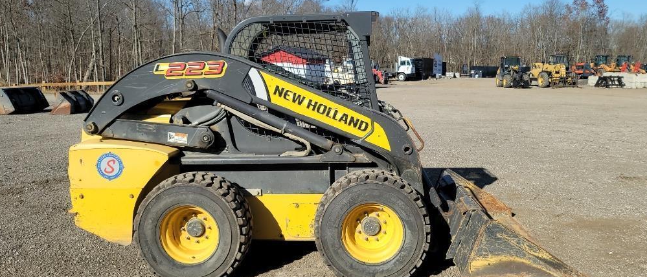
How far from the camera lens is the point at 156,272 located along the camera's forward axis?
3.77m

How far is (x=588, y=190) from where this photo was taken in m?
6.67

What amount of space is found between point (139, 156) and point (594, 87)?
126 ft

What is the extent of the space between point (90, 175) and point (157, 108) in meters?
0.80

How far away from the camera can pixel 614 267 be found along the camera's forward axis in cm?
420

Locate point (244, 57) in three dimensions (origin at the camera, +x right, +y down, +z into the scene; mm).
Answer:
(-712, -733, 4118)

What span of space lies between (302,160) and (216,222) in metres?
0.87

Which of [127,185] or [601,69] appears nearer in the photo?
[127,185]

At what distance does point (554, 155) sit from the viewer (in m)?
9.17

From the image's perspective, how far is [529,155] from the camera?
918cm

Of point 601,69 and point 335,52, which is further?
point 601,69

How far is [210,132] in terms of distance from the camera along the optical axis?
12.7ft

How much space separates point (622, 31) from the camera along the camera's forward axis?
77.0 m

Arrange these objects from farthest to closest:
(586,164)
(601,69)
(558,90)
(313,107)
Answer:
(601,69) > (558,90) > (586,164) > (313,107)

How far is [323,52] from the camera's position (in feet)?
13.7

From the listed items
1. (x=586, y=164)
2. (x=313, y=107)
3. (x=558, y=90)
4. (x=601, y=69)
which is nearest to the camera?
(x=313, y=107)

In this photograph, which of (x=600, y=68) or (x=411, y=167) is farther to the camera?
(x=600, y=68)

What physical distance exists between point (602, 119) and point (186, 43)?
1122 inches

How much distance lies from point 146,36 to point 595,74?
4021 centimetres

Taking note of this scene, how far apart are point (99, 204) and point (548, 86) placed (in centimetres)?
3641

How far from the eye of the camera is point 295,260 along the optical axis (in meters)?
4.30

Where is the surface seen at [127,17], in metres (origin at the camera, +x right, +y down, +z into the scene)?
(-17.33, -10.67, 40.36)

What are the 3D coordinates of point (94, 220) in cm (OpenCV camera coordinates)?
(-196, 70, 391)
